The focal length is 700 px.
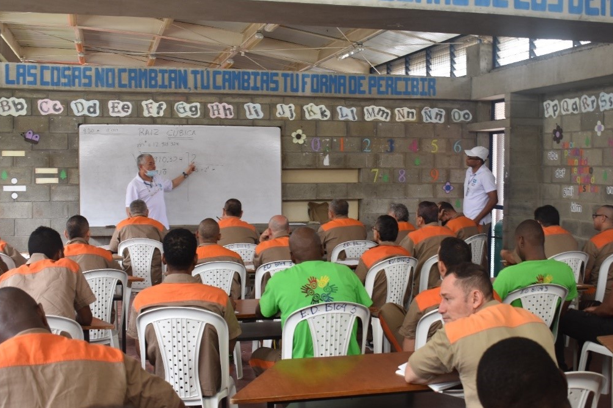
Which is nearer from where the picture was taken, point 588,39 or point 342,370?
point 342,370

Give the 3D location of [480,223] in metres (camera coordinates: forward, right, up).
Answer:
(8.51, 2.12, -0.24)

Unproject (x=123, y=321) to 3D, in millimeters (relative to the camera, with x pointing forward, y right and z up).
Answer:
(5083, -1319, -846)

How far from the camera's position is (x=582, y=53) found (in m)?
7.35

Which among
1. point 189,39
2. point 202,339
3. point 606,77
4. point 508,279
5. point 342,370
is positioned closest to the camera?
point 342,370

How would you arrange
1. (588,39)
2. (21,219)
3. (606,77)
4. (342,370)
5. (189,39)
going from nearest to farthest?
(342,370), (588,39), (606,77), (21,219), (189,39)

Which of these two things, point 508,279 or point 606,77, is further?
point 606,77

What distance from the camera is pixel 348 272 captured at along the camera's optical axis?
11.7ft

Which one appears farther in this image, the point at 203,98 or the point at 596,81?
the point at 203,98

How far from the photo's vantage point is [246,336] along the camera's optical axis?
148 inches

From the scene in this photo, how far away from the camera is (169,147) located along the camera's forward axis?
28.9 feet

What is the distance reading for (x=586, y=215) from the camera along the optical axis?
314 inches

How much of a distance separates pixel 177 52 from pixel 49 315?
942cm

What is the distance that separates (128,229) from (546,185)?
17.2 feet

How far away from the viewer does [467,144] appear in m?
9.76

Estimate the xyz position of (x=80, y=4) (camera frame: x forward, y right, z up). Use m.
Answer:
(4.47, -1.42, 1.26)

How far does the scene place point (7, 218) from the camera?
845 centimetres

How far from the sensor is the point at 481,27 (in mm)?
5191

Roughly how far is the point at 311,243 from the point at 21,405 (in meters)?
2.08

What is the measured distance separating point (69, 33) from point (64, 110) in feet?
11.2

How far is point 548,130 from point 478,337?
7.00 meters

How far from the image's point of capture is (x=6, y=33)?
11808 mm

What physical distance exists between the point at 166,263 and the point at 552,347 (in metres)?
1.92
